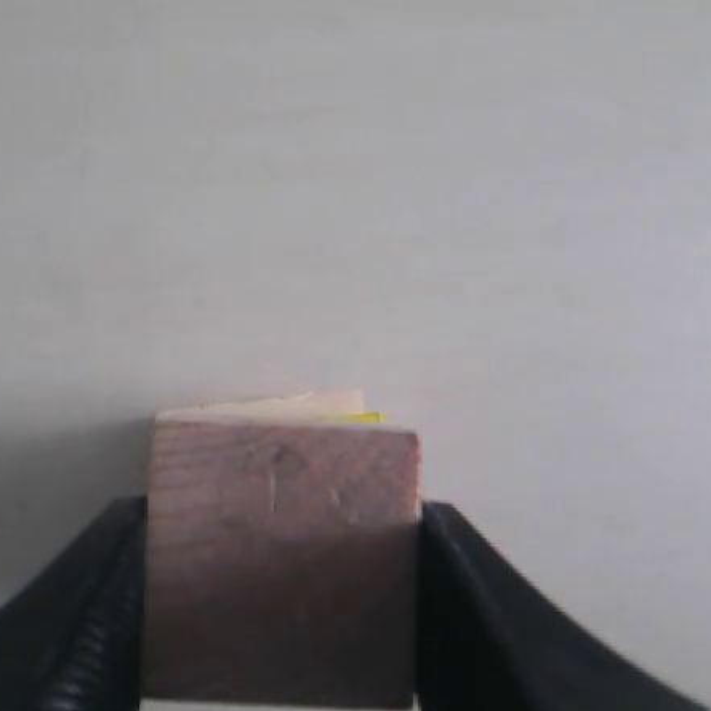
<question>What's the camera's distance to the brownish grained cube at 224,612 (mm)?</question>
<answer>About 84 mm.</answer>
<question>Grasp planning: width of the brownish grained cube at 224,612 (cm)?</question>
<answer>About 3.7 cm, judging by the image.</answer>
